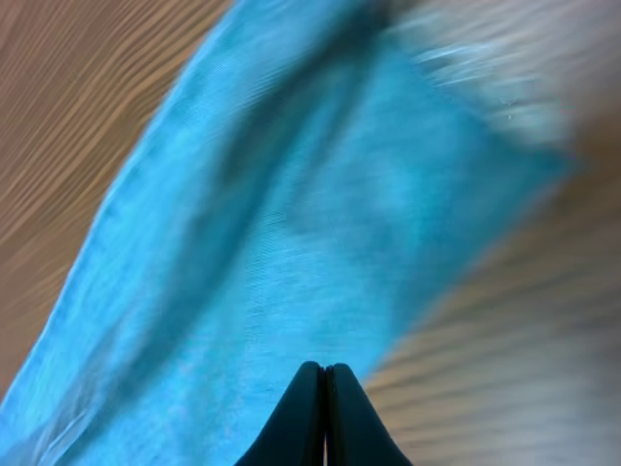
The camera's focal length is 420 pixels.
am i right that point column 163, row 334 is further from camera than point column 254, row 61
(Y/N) Y
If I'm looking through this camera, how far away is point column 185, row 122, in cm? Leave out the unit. 19.2
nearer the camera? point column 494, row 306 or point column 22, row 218 point column 494, row 306
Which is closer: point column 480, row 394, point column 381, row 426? point column 381, row 426
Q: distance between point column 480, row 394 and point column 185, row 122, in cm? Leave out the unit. 16.8
